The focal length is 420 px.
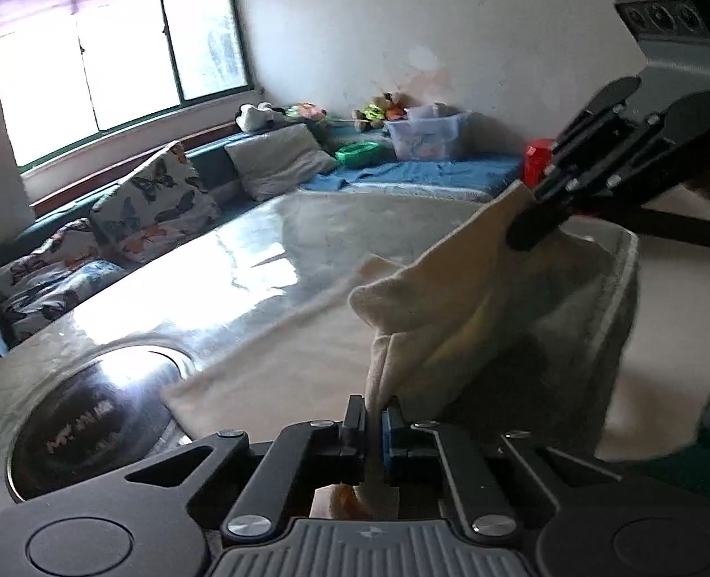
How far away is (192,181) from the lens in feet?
6.932

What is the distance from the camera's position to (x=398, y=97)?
2466 millimetres

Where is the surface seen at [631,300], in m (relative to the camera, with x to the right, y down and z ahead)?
(0.282, 0.010, 0.363)

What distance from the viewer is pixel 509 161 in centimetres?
200.0

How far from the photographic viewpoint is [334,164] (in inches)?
98.06

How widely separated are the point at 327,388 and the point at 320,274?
0.691 ft

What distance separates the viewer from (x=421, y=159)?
226.3 centimetres

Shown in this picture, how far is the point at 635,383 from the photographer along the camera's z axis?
3.622 ft

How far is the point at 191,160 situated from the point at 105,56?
1259mm

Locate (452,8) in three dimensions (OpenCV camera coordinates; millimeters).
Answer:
(521, -1560, 1912)

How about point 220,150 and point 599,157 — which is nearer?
point 599,157

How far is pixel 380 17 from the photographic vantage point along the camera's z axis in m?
2.221

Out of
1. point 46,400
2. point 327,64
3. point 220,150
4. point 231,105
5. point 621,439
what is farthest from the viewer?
point 231,105

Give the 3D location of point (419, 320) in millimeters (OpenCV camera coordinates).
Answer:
(28, 13, 179)

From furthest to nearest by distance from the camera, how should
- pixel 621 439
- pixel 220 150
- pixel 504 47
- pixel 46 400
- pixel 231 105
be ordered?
pixel 231 105 > pixel 220 150 > pixel 504 47 > pixel 621 439 > pixel 46 400

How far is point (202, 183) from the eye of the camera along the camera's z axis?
7.388 feet

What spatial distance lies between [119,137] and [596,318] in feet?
9.860

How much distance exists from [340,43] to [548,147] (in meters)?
1.636

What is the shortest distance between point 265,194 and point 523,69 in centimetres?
157.5

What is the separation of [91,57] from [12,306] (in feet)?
6.259

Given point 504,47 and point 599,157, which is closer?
point 599,157

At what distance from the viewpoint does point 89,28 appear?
209.2cm

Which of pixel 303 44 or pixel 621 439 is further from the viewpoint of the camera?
pixel 303 44
